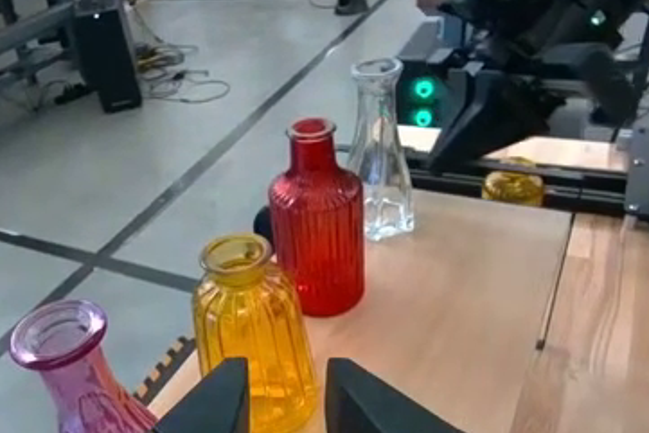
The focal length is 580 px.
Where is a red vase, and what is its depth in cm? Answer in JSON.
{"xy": [315, 191], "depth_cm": 34.9}
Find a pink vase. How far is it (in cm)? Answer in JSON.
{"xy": [54, 340], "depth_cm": 20.1}
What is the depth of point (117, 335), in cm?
197.5
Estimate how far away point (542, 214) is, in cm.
45.2
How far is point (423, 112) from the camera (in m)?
2.171
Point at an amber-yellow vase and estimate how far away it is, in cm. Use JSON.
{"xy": [247, 311], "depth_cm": 28.3}
